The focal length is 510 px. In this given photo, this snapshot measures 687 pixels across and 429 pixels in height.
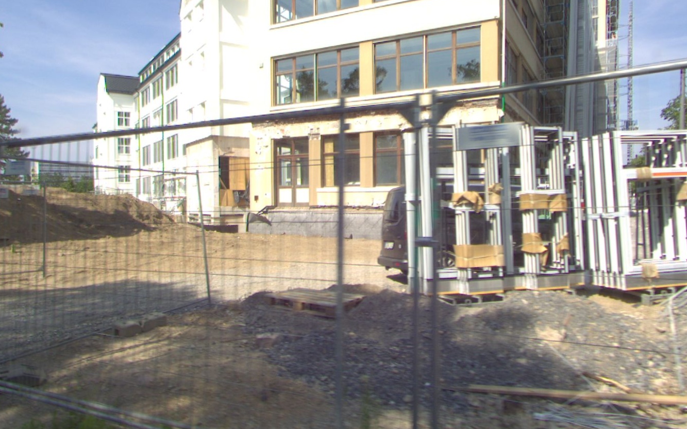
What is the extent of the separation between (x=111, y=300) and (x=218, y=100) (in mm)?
31986

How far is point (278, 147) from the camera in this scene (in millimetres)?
27233

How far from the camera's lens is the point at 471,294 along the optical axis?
273 inches

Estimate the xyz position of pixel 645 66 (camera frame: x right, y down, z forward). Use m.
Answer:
(1.14, -0.54, 1.92)

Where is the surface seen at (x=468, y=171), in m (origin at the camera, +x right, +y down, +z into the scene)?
(1.72, -0.58, 7.05)

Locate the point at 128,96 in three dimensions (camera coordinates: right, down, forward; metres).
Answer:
(-32.81, -17.33, 76.19)

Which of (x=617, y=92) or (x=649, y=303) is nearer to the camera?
(x=649, y=303)

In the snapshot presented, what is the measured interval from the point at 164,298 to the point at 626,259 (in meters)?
7.19

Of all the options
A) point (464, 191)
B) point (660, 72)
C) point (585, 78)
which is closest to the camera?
point (660, 72)

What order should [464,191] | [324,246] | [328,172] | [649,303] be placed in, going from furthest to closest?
[328,172]
[324,246]
[649,303]
[464,191]

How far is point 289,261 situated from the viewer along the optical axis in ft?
43.5

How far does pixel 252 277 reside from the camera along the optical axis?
10.6m

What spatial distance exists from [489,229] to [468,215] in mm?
532

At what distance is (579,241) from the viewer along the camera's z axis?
7.90 m

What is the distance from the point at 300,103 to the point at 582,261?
20386 millimetres

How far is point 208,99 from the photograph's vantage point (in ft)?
125

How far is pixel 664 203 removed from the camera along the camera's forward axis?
8.34 meters

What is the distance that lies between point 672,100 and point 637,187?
164 feet

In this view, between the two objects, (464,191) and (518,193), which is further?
(518,193)

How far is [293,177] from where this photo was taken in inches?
1053

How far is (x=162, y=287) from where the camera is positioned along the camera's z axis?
9382mm

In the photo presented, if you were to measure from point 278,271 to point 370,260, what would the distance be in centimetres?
302

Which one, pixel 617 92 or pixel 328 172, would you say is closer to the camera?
pixel 328 172
